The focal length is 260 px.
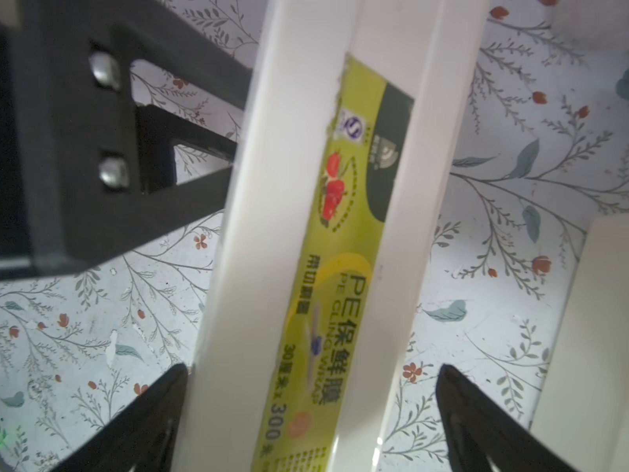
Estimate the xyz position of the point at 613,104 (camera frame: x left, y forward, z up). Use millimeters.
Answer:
(-194, 170, 79)

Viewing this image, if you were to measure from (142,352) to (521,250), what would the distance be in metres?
0.30

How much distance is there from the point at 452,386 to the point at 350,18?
4.36 inches

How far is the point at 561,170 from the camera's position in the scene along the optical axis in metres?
0.17

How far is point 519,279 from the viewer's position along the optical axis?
18.0 centimetres

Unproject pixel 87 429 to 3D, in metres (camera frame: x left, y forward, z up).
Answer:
(0.202, 0.236, -0.160)

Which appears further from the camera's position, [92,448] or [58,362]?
[58,362]

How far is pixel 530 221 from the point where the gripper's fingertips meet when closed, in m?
0.18

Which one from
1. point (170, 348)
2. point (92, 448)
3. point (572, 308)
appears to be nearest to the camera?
point (92, 448)

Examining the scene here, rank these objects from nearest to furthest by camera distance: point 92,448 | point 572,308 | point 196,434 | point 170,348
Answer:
point 92,448, point 196,434, point 572,308, point 170,348

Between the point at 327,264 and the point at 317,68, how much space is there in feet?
0.18

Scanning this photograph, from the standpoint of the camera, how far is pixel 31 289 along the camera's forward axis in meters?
0.24

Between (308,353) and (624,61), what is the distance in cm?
25.9

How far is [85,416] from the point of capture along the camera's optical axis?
236mm

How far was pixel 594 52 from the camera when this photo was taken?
17.1 cm

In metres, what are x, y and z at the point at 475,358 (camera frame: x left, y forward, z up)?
(-0.112, 0.184, -0.079)

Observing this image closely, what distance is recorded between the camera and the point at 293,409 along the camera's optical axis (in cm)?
9.2

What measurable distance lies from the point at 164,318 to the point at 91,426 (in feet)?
0.39

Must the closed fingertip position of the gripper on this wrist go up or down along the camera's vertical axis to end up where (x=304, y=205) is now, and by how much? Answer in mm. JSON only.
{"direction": "up", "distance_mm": 58}

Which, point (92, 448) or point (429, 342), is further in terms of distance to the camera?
point (429, 342)

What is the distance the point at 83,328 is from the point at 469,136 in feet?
1.15

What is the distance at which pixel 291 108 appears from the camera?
74mm

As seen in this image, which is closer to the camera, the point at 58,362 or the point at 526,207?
the point at 526,207

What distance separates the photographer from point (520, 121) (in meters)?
0.18

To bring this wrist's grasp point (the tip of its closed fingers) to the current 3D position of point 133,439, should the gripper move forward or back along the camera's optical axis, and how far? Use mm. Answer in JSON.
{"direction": "back", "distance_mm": 28}

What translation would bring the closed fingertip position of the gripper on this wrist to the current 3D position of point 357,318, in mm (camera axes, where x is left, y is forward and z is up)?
(-15, 0, 21)

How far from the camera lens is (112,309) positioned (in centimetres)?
23.2
